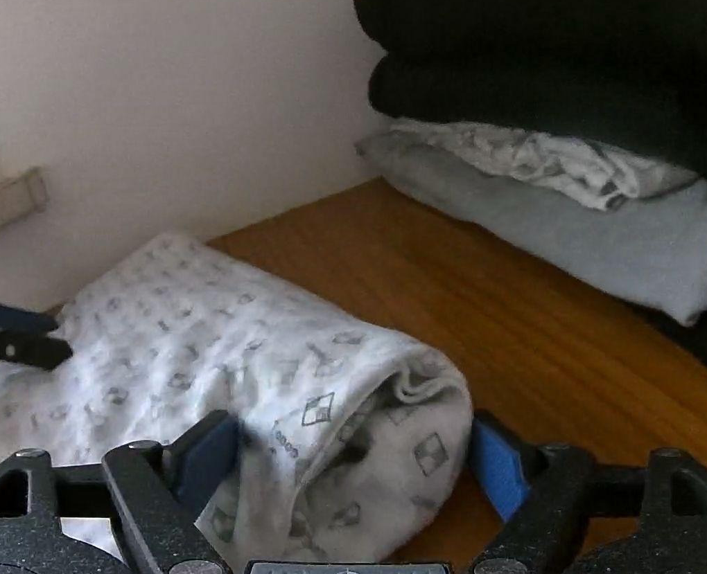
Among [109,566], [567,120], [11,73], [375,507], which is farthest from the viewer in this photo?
[11,73]

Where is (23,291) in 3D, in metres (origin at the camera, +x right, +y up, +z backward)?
(-0.271, -0.002, -0.362)

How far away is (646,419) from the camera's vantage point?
157 millimetres

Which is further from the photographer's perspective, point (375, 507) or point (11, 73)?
point (11, 73)

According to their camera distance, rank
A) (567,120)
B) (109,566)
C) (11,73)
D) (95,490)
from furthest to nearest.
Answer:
(11,73), (567,120), (95,490), (109,566)

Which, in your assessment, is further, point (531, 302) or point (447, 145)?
point (447, 145)

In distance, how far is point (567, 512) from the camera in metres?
0.070

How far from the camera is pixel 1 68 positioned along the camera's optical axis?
29.9 centimetres

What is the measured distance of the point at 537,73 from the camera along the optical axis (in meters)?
0.235

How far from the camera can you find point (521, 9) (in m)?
0.227

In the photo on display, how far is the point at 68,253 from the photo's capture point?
14.51 inches

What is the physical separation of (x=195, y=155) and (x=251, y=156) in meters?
0.044

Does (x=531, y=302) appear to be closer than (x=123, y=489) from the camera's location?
No

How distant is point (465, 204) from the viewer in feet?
0.990

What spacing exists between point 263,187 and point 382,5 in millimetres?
169

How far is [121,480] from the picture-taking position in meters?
0.076

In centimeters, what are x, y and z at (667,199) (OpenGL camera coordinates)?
(13.4, 3.9, -18.9)

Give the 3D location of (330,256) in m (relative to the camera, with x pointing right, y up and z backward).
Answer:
(-0.015, 0.020, -0.331)

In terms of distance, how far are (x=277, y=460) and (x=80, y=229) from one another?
0.329 meters

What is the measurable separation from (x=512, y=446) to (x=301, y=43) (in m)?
0.353

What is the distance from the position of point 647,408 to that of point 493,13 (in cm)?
21.1

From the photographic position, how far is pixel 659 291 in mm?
168

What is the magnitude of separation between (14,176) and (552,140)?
369mm
